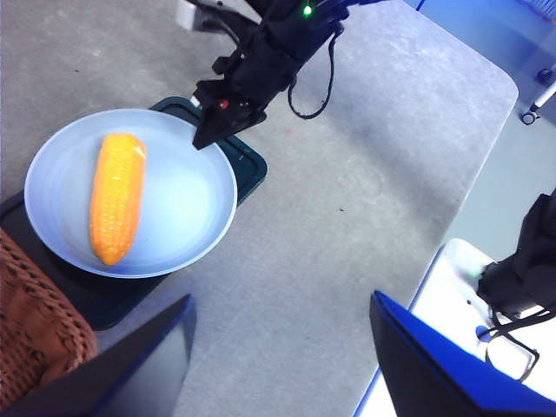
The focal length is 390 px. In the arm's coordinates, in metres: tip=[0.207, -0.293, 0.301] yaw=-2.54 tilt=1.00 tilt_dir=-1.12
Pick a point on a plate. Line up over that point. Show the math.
Plate: pixel (204, 218)
Where the gripper would land: below the picture
Gap right in the picture ≈ -0.032 m
Gap up in the picture ≈ 0.200 m
Picture right, in the arm's axes = (cos(yaw), sin(yaw)) = (cos(-2.54), sin(-2.54)) = (-0.824, -0.566)
Picture up, in the arm's axes = (-sin(yaw), cos(yaw)) = (0.566, -0.824)
Move = gap right × picture right + gap up × picture up = -0.032 × (-0.824, -0.566) + 0.200 × (0.566, -0.824) = (0.140, -0.147) m
Target = tip + move = (0.207, -0.293) + (0.140, -0.147) = (0.347, -0.440) m
Distance to move = √(0.140² + (-0.147)²) = 0.203 m
Lined up to begin with (within 0.02 m)? 0.203 ≥ 0.02, so no
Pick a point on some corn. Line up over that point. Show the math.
Corn: pixel (117, 196)
Where the gripper would land: below the picture
Gap right in the picture ≈ -0.117 m
Gap up in the picture ≈ 0.187 m
Picture right, in the arm's axes = (cos(yaw), sin(yaw)) = (cos(-2.54), sin(-2.54)) = (-0.824, -0.566)
Picture up, in the arm's axes = (-sin(yaw), cos(yaw)) = (0.566, -0.824)
Move = gap right × picture right + gap up × picture up = -0.117 × (-0.824, -0.566) + 0.187 × (0.566, -0.824) = (0.202, -0.088) m
Target = tip + move = (0.207, -0.293) + (0.202, -0.088) = (0.409, -0.381) m
Distance to move = √(0.202² + (-0.088)²) = 0.220 m
Lined up to begin with (within 0.02 m)? 0.220 ≥ 0.02, so no
